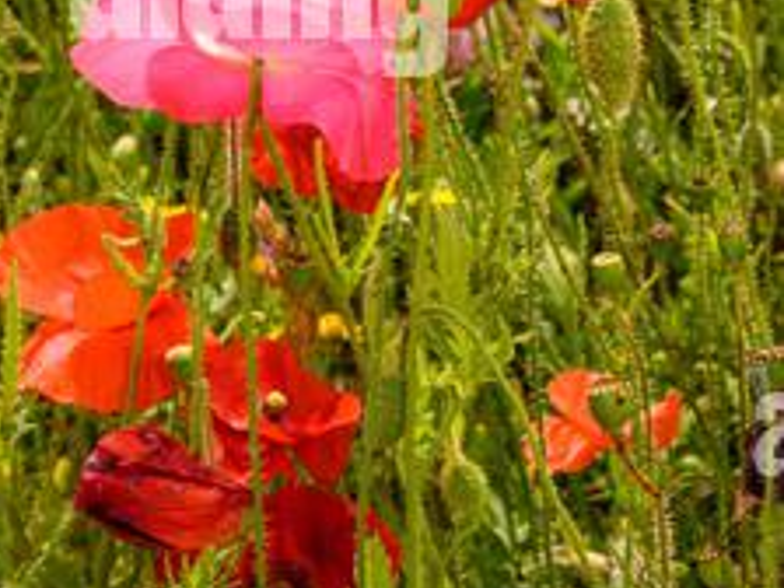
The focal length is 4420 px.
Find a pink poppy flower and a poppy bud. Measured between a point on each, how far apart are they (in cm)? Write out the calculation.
Pink poppy flower: at (253, 19), depth ≈ 88.9 cm
Poppy bud: at (159, 491), depth ≈ 94.2 cm
Difference across the image ≈ 10.3 cm
Depth difference = 94.2 - 88.9 = 5.3 cm
Total distance = √(difference across the image² + depth difference²) = √(10.3² + 5.3²) = 11.6 cm
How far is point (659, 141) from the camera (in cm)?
131.8
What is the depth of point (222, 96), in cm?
90.3
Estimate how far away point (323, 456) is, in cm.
103.2
